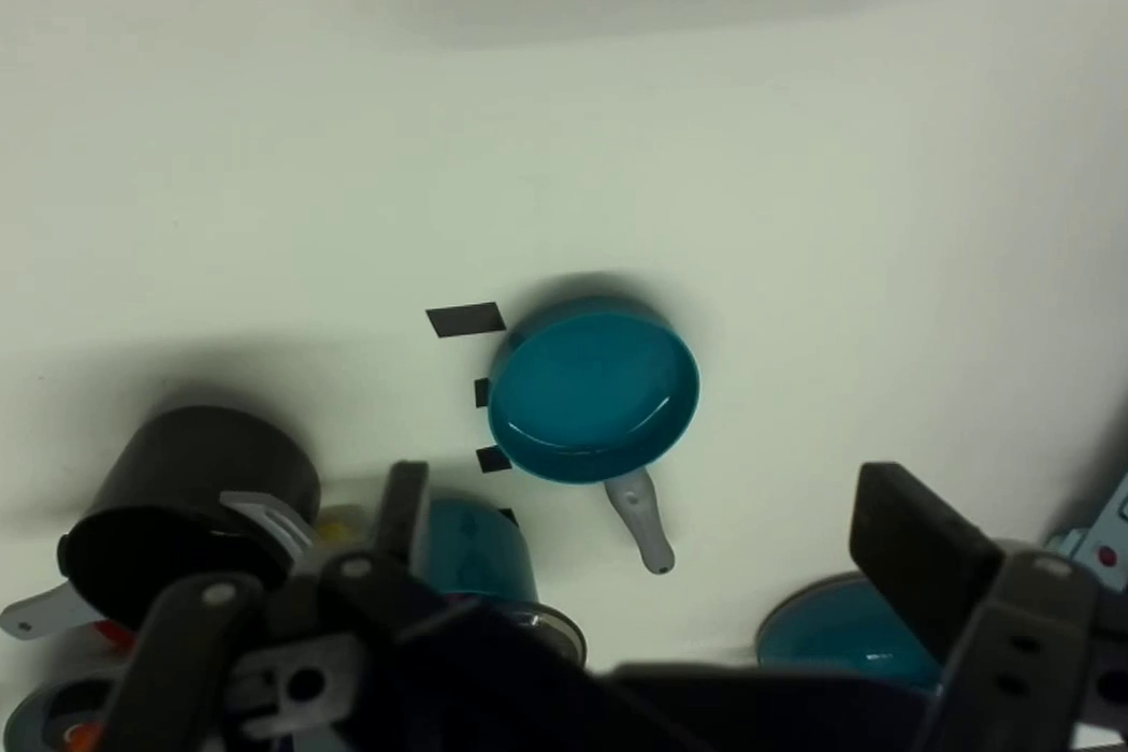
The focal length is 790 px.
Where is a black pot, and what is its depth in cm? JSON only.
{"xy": [154, 535], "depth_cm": 44.6}
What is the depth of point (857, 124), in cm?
37.3
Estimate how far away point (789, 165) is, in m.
0.382
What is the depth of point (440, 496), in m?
0.486
